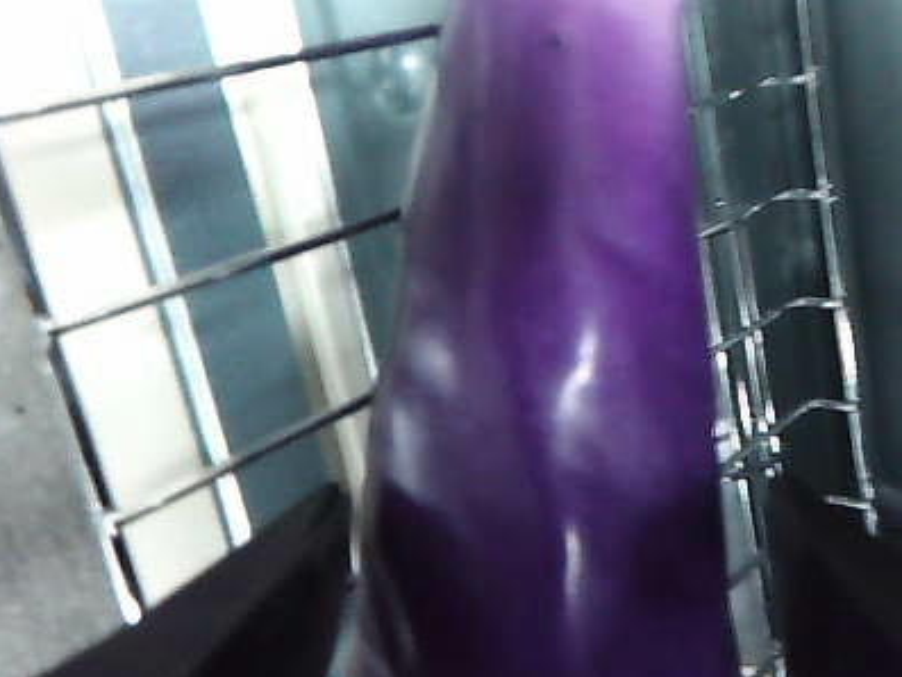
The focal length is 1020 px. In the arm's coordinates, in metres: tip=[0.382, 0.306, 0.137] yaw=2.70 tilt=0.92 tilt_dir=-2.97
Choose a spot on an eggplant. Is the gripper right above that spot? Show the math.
Eggplant: at (550, 410)
Where the gripper would land: (564, 513)
Error right in the picture ≈ -0.010 m
Error up in the picture ≈ 0.013 m
Picture right, in the arm's axes = (cos(yaw), sin(yaw)) = (cos(2.70), sin(2.70)) = (-0.904, 0.427)
Picture up, in the arm's axes = (-sin(yaw), cos(yaw)) = (-0.427, -0.904)
Move = error right * picture right + error up * picture up = -0.010 * (-0.904, 0.427) + 0.013 * (-0.427, -0.904) = (0.003, -0.016) m
Goal = tip + move = (0.382, 0.306) + (0.003, -0.016) = (0.385, 0.290) m
Distance to move = sqrt(0.003^2 + (-0.016)^2) = 0.016 m
Lined up (within 0.02 m)? 0.016 < 0.02, so yes
